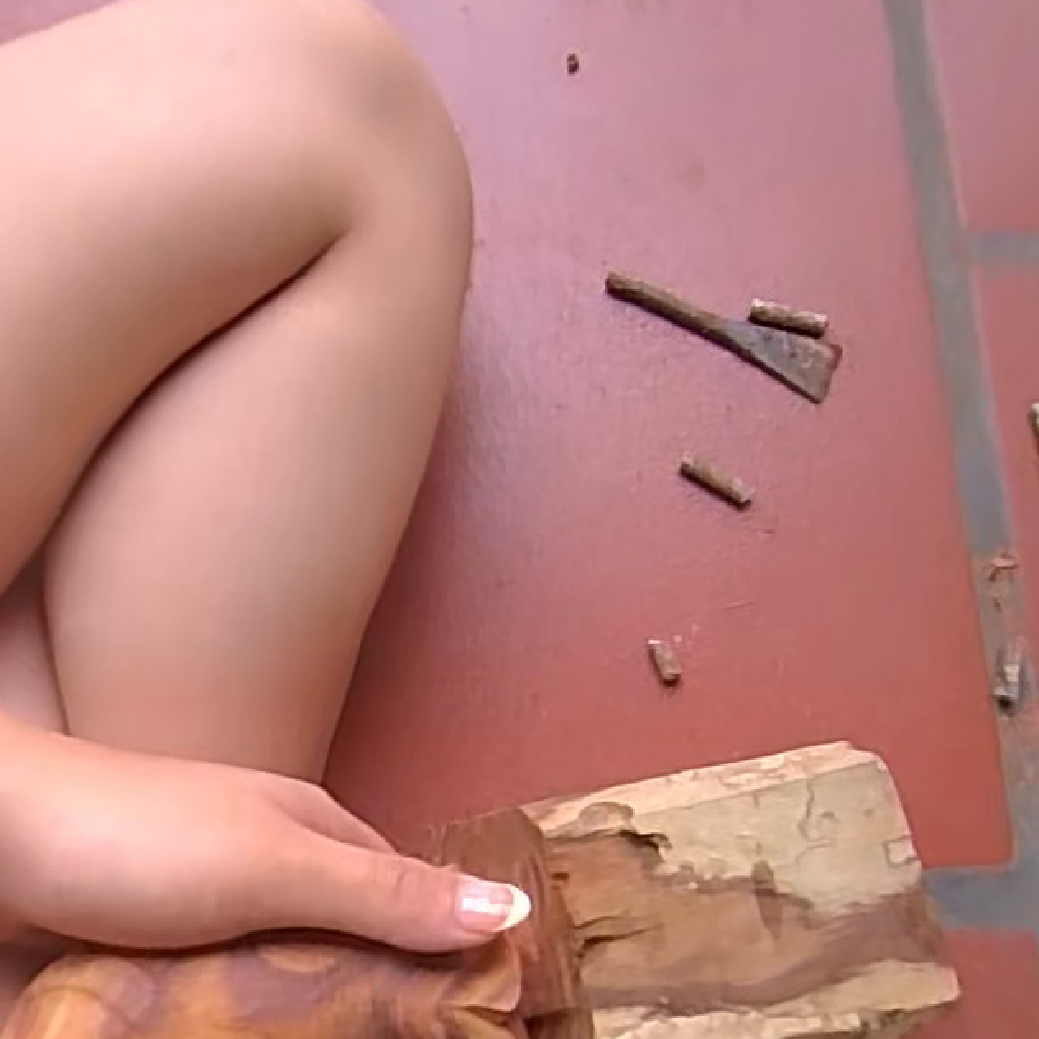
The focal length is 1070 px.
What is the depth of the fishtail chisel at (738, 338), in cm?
44.0
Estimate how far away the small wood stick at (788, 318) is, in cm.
44.2
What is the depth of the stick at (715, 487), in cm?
41.9
